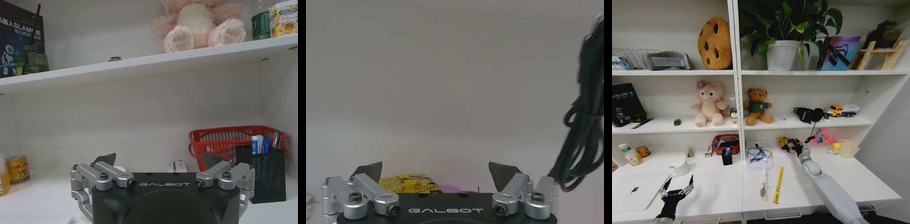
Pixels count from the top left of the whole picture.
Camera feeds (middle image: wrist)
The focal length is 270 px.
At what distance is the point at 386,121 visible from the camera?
1.550ft

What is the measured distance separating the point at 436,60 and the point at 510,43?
12.8 centimetres

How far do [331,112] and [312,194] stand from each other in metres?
0.155

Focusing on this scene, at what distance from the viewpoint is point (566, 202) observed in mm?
528

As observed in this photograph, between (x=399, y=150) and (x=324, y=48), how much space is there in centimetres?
21.7

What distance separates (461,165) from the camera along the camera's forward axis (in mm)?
497

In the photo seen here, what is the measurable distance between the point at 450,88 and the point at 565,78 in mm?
195

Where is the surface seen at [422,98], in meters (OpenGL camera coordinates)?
(-0.057, 0.023, -0.472)

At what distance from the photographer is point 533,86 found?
486 millimetres

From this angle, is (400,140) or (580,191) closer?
(400,140)

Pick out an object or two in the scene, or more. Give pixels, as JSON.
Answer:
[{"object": "toy", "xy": [406, 183]}, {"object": "hanging black cable", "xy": [590, 111]}]

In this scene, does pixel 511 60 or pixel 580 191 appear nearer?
pixel 511 60

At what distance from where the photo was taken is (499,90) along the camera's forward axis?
485 mm

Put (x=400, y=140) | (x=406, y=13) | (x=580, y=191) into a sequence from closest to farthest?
(x=406, y=13) → (x=400, y=140) → (x=580, y=191)

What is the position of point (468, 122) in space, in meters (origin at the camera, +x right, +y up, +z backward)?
(0.022, -0.018, -0.489)

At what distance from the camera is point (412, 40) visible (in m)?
0.453

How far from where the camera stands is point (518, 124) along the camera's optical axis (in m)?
0.495

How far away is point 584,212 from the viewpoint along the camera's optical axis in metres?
0.530
